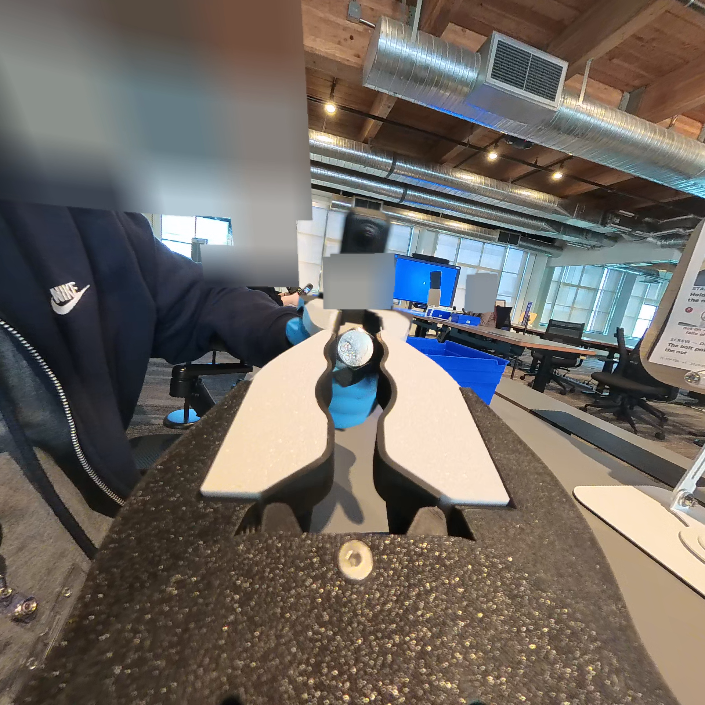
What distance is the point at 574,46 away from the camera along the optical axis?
2415 mm

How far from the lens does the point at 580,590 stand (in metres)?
0.051

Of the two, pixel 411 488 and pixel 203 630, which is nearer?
pixel 203 630

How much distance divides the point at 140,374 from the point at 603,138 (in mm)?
3933

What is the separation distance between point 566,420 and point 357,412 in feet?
1.832

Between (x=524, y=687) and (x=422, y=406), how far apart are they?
5.6 cm

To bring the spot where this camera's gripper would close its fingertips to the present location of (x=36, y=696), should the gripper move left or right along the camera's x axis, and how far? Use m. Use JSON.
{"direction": "left", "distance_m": 0.042}

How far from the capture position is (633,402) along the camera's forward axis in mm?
3275

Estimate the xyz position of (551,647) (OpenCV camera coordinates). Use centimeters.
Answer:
(2.8, 4.2, 4.2)

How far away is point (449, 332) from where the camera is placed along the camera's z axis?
10.846ft

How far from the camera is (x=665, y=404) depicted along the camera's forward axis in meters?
4.333

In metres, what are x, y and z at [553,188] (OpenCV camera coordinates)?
(3.283, -2.688, 4.839)

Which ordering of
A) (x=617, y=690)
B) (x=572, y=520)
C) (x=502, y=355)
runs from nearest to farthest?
1. (x=617, y=690)
2. (x=572, y=520)
3. (x=502, y=355)

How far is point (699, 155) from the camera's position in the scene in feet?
9.409

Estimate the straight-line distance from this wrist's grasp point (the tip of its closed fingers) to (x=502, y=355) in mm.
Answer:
4822

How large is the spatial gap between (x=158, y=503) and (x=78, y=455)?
10.05 inches

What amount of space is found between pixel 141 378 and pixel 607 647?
437mm

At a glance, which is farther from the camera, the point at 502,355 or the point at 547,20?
the point at 502,355

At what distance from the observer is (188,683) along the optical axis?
0.038 meters

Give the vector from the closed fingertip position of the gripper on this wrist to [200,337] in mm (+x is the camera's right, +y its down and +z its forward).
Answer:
(-214, -13, 270)

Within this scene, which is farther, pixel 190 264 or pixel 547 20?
pixel 547 20

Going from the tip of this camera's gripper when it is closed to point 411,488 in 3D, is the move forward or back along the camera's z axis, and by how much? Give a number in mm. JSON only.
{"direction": "back", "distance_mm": 77}

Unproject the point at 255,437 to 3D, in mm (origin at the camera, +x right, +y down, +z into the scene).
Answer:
(-25, 22, 76)

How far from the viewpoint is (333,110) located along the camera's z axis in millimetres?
3623

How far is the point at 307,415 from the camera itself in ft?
0.271

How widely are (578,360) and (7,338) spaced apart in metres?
4.855

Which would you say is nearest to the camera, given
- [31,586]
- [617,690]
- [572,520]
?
[617,690]
